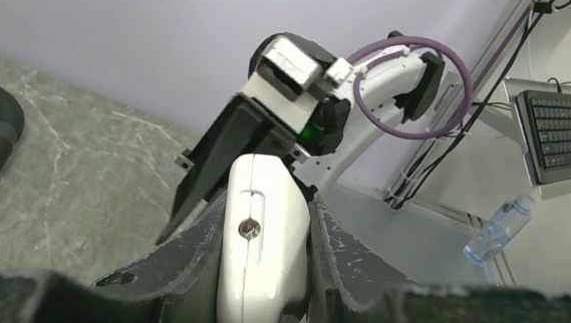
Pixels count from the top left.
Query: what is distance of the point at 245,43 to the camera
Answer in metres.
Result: Roughly 0.833 metres.
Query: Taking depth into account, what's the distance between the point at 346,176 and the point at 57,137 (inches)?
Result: Roughly 22.8 inches.
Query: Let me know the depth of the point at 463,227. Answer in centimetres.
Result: Roughly 100.5 centimetres.
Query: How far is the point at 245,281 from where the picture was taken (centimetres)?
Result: Roughly 8.0 centimetres.
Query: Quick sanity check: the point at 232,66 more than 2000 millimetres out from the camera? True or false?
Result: False.
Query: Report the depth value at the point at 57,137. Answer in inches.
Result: Roughly 29.4 inches.
